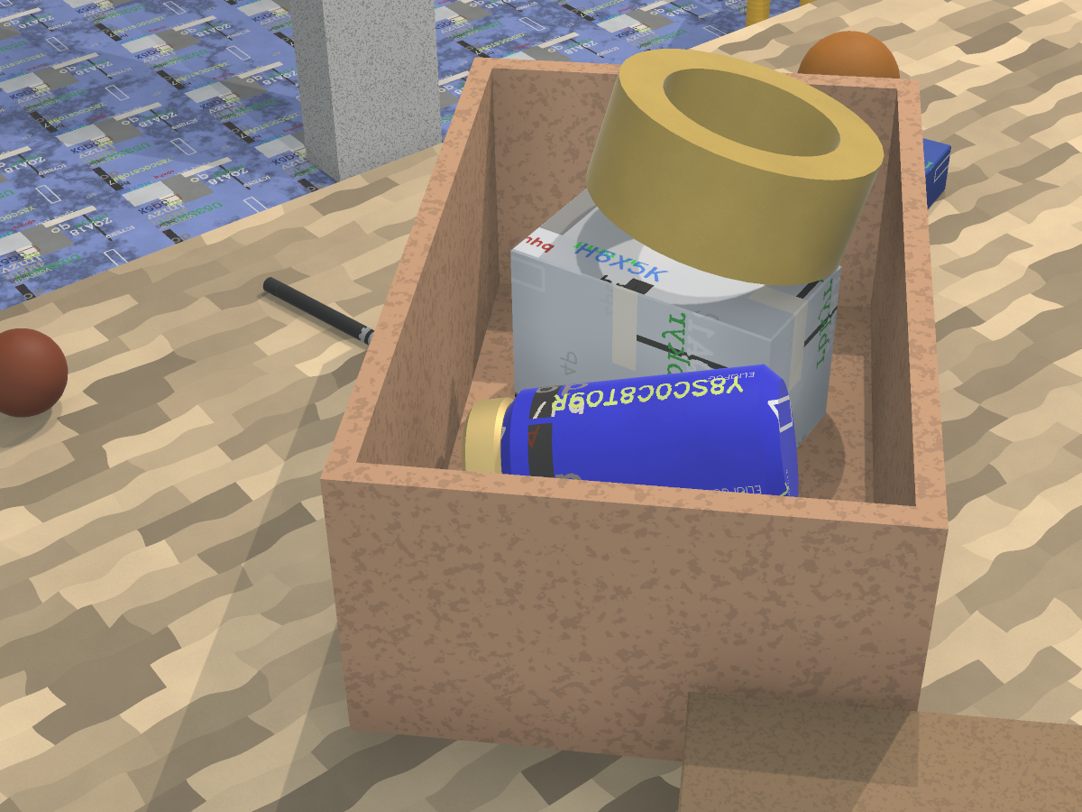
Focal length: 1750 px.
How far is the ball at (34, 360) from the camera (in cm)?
76.2
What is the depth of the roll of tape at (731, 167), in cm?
70.5
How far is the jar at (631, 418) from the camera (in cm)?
65.2
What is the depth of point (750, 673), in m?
0.595
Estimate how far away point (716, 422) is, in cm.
62.4
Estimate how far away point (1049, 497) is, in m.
0.738
